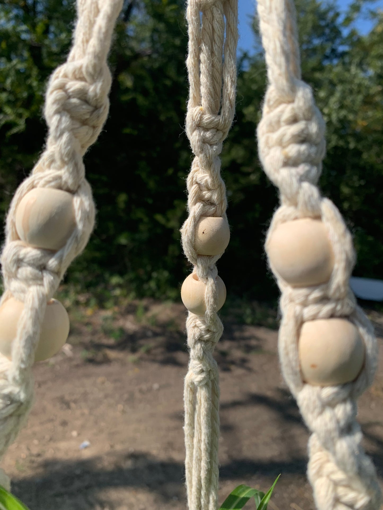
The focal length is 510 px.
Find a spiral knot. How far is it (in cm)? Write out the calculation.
Location: (292, 142)
Edges: (296, 204), (297, 80)
Apparent size = sqrt((297 - 296)**2 + (204 - 80)**2) = 124 px
Actual size ~ 3.9 cm
Distance = focal length * actual size / apparent size = 510 * 3.9 / 124 = 16.0 cm
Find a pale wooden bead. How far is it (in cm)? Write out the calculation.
Location: (301, 252)
Edges: (285, 222), (318, 284)
Apparent size = sqrt((318 - 285)**2 + (284 - 222)**2) = 70 px
Actual size ~ 2.1 cm
Distance = focal length * actual size / apparent size = 510 * 2.1 / 70 = 15.3 cm
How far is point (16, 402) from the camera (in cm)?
17.2
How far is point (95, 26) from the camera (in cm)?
17.7
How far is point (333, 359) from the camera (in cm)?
14.4
